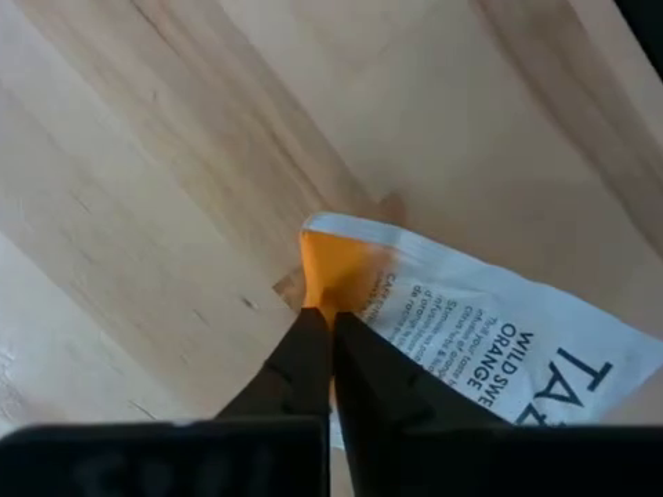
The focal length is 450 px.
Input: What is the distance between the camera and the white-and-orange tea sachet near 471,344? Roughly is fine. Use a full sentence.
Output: The camera sees the white-and-orange tea sachet near 471,344 at a depth of 12 cm.
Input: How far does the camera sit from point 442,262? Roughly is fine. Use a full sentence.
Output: Looking through the camera, point 442,262 is about 12 cm away.
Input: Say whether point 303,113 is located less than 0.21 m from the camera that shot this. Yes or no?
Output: yes
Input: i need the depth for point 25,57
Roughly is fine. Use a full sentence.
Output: The z-distance from the camera to point 25,57 is 10 cm.
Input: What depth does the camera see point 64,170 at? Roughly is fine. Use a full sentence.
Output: Point 64,170 appears at a camera distance of 11 cm.
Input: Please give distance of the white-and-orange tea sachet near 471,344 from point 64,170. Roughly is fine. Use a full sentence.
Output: The 3D distance between the white-and-orange tea sachet near 471,344 and point 64,170 comes to 12 cm.
